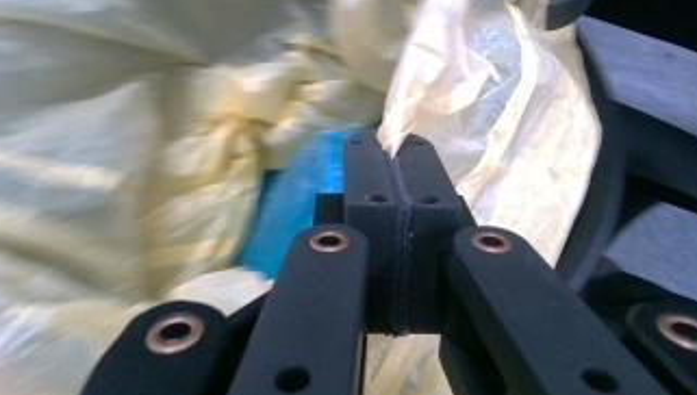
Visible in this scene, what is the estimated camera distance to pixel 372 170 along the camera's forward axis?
10.1cm

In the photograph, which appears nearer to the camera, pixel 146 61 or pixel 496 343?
pixel 496 343

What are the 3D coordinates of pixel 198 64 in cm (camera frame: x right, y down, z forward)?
(-8.8, -7.9, 27.6)

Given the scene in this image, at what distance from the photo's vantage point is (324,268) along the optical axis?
0.237 ft

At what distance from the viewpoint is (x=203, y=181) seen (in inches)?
10.30

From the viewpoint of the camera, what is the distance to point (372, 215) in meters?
0.088

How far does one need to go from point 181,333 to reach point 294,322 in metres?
0.016

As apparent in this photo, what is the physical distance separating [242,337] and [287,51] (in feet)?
0.815

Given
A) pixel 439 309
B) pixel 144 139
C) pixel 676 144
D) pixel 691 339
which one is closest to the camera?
pixel 691 339

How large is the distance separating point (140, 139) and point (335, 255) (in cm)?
20.1

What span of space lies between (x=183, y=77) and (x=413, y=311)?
23.1 cm

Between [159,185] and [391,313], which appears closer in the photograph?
[391,313]

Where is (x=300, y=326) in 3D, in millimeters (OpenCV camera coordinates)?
(-6, 17, 61)

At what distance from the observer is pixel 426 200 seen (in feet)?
0.300

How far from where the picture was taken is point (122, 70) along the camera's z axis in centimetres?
24.5

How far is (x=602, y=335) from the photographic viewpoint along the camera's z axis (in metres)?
0.058

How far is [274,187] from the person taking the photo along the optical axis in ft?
0.888

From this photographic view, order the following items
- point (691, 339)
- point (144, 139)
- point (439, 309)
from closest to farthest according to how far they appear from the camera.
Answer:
point (691, 339), point (439, 309), point (144, 139)

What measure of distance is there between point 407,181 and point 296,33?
217mm

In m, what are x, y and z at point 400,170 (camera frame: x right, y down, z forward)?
(0.012, -0.006, 0.103)

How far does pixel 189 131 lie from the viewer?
10.56 inches
